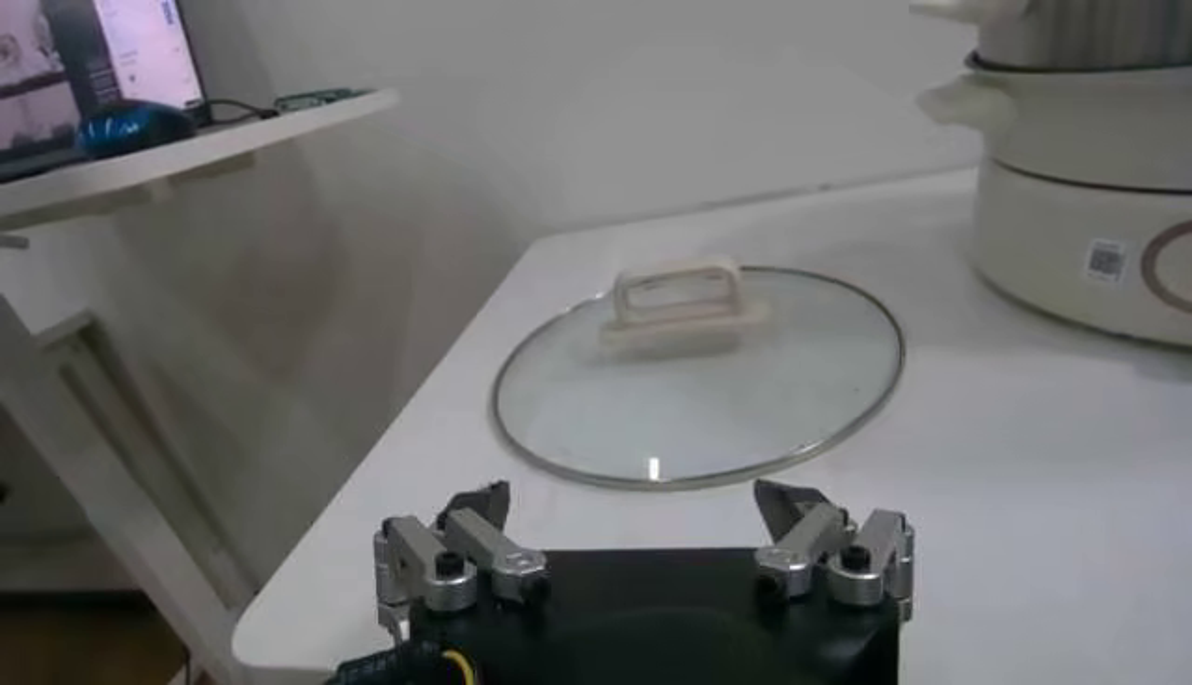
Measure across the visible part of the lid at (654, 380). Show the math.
True size ≈ 27.7 cm
Opposite edges: (491, 405), (904, 343)
Apparent size = √((904 - 491)² + (405 - 343)²) = 418 px
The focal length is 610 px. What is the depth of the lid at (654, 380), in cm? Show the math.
Distance = focal length × true size / apparent size = 610 × 27.7 / 418 = 40.4 cm
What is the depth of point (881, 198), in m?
0.641
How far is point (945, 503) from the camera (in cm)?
27.5
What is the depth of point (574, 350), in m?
0.477
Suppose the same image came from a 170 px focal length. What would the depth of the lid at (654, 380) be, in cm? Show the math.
Distance = focal length × true size / apparent size = 170 × 27.7 / 418 = 11.3 cm
